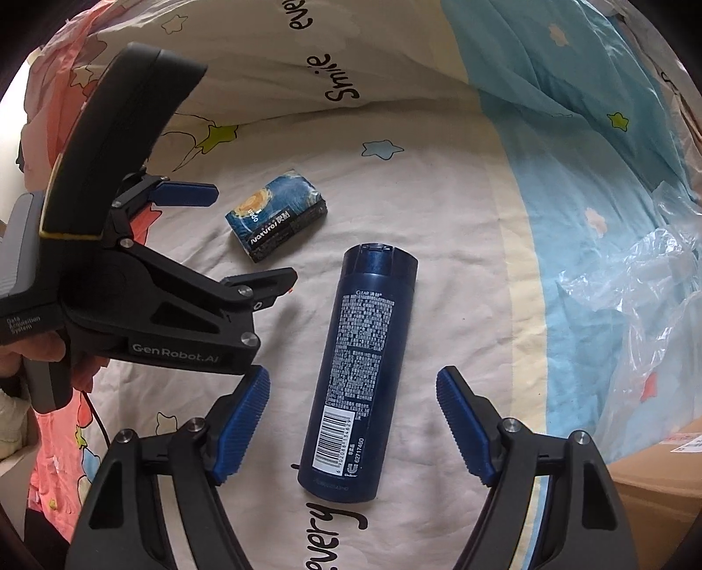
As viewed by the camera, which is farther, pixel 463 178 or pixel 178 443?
pixel 463 178

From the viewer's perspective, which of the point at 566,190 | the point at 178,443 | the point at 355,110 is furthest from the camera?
the point at 355,110

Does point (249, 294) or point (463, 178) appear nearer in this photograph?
point (249, 294)

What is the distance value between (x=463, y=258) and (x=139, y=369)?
267 mm

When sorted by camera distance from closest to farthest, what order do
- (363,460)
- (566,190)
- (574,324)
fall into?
(363,460), (574,324), (566,190)

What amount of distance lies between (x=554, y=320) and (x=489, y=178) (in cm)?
11.9

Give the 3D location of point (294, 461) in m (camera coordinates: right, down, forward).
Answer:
(-0.033, 0.094, 0.135)

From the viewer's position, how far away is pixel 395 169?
0.193 metres

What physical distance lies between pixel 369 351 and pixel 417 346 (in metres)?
0.039

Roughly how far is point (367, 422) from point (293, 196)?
146 mm

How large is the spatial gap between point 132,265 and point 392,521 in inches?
7.17

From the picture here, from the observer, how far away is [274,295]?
13.3 cm

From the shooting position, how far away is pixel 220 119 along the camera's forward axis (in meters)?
0.236

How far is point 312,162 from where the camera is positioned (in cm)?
20.9

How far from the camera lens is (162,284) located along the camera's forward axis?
0.304 ft

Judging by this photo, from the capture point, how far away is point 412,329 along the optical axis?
5.95 inches

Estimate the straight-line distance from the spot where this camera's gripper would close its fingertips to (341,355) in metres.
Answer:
0.013

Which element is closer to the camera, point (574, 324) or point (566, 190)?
point (574, 324)

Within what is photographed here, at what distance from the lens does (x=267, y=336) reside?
16.4cm

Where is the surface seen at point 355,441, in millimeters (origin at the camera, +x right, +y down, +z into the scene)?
(2, 64, 109)

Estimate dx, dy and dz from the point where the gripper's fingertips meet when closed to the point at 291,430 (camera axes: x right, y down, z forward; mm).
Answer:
(-36, 40, 12)

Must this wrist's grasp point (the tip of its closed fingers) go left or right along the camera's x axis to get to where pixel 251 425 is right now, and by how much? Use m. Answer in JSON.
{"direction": "left", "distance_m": 0.040}

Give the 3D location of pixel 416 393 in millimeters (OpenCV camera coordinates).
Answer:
(35, 52, 139)

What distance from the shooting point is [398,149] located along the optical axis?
0.658ft

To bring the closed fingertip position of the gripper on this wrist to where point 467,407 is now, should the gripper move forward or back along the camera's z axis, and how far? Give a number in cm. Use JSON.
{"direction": "back", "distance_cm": 4.6}

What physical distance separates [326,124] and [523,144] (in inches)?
7.63

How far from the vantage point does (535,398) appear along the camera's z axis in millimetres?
124
